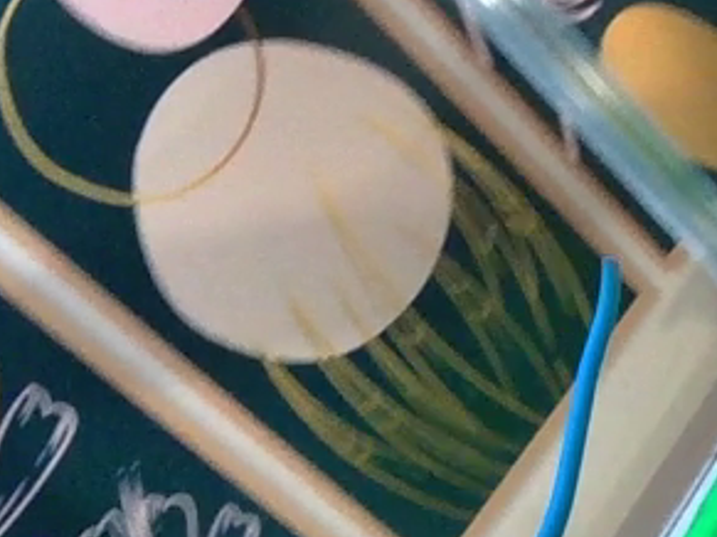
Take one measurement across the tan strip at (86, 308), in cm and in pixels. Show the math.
Actual span ≈ 4.5 cm
Edges: (59, 341), (102, 290)
Span in pixels = sqrt((102 - 59)^2 + (341 - 290)^2) = 67 px
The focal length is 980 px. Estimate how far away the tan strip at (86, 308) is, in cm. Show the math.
Distance from the camera = focal length * actual span / span in pixels = 980 * 4.5 / 67 = 65.8 cm
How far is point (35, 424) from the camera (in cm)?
67.2
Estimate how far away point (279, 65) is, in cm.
76.4
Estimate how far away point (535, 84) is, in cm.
86.4
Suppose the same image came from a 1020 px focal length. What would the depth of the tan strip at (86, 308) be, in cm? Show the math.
Distance from the camera = focal length * actual span / span in pixels = 1020 * 4.5 / 67 = 68.5 cm
